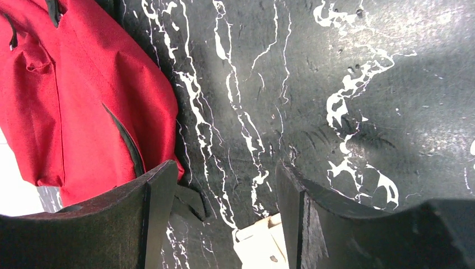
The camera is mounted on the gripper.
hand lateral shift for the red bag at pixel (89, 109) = Left by 16 cm
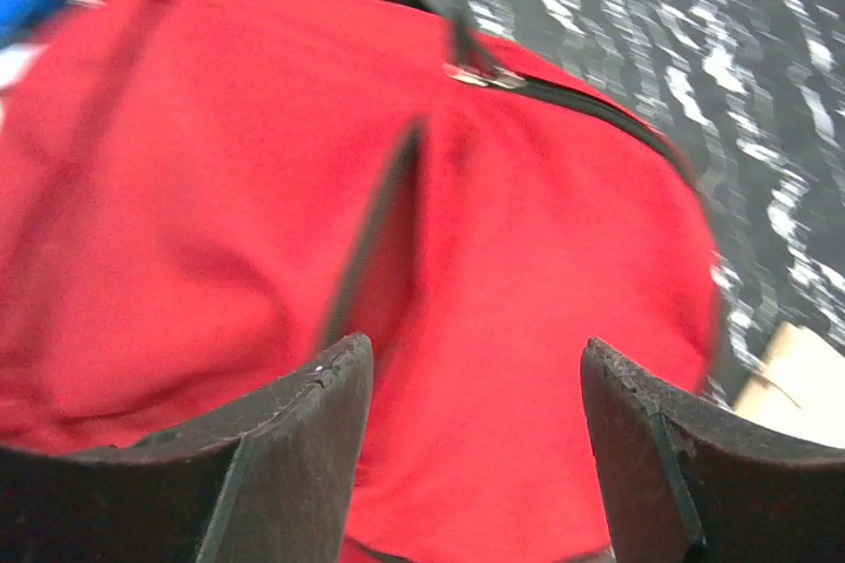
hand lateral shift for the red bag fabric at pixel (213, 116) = Left by 14 cm
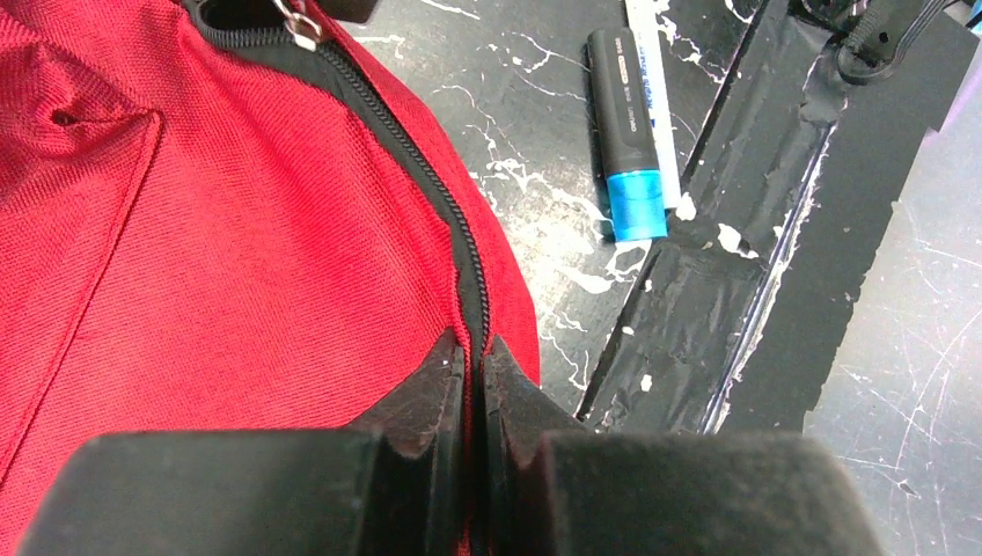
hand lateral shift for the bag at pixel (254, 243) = Left by 7 cm
